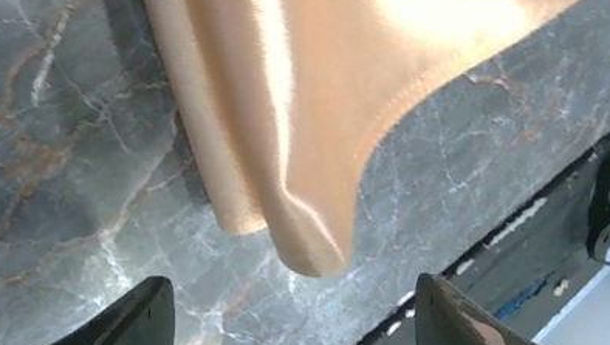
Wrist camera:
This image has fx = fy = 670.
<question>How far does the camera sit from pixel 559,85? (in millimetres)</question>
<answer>282 mm</answer>
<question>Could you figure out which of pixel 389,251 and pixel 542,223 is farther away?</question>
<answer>Pixel 542,223</answer>
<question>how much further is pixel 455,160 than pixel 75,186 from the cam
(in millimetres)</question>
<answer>106 mm</answer>
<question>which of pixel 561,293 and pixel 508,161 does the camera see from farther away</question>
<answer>Pixel 561,293</answer>
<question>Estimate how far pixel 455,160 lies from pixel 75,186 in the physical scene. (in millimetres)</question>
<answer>149 mm</answer>
